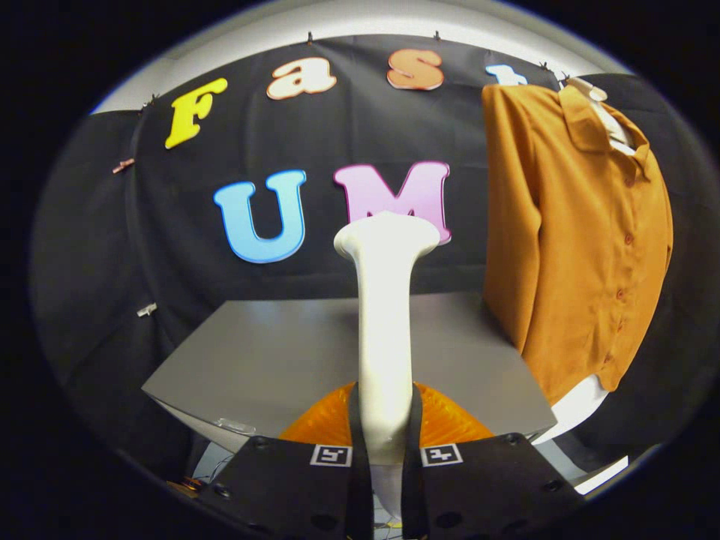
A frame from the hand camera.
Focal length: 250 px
Which is at a greater distance from the camera, the orange-brown button shirt seen at (577, 240) or the grey tabletop seen at (262, 361)?
Answer: I think the grey tabletop.
What's the camera's distance to the orange translucent tank seen at (442, 421)?
Answer: 0.084 metres or so.
Say the depth of point (532, 188).
Answer: Somewhere near 0.210 metres.
What's the camera's distance to point (514, 143)?
Answer: Its depth is about 0.203 metres.
Point (531, 311) or point (417, 444): which one is nearer the camera?
Answer: Pretty sure it's point (417, 444).
